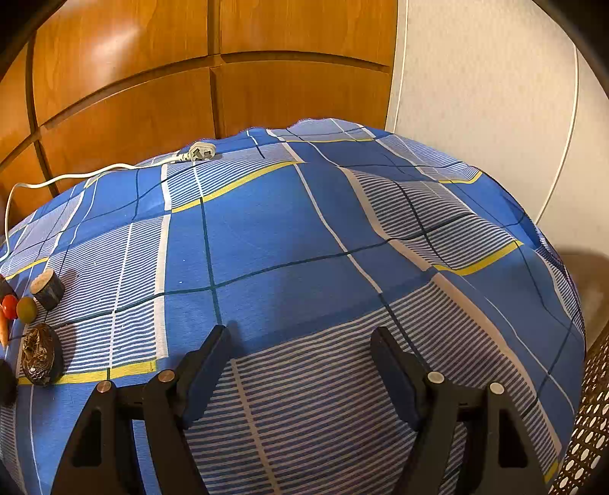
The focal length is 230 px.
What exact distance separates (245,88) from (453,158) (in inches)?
15.59

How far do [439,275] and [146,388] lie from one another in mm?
166

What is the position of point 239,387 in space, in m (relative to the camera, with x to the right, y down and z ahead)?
(-0.028, 0.057, 0.097)

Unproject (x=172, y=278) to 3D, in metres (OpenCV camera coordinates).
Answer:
(-0.086, 0.009, 0.142)

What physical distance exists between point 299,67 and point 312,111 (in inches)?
3.94

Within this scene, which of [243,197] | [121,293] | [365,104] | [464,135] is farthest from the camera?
[365,104]

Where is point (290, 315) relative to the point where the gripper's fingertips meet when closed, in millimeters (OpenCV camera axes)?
(-6, -9, -1)

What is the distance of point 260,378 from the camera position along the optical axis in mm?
101

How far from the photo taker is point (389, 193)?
18.6 centimetres

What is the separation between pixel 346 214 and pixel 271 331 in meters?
0.117

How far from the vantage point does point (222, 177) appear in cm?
20.9

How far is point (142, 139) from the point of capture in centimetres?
30.2

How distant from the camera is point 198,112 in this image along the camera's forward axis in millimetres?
317

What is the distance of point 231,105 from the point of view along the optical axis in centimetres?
33.4

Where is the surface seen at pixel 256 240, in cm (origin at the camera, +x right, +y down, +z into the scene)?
(-3.2, -1.8, 17.0)

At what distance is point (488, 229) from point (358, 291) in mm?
151

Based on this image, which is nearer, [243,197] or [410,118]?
[243,197]

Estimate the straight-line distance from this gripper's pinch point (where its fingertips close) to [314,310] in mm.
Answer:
14

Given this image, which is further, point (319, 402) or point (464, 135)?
point (464, 135)

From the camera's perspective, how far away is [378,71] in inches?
14.52

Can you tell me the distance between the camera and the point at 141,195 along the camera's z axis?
0.212 metres

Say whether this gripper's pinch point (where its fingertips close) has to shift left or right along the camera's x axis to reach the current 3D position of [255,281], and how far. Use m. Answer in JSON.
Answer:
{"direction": "left", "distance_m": 0.028}

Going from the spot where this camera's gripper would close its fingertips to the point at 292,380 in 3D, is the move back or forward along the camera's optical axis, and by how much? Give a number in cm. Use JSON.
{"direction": "back", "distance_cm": 2.8}

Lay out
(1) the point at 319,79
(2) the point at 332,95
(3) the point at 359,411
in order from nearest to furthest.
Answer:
(3) the point at 359,411
(1) the point at 319,79
(2) the point at 332,95

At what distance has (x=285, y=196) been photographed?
196 mm

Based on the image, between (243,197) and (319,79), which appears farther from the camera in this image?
(319,79)

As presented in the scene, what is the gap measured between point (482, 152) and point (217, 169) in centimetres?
43.1
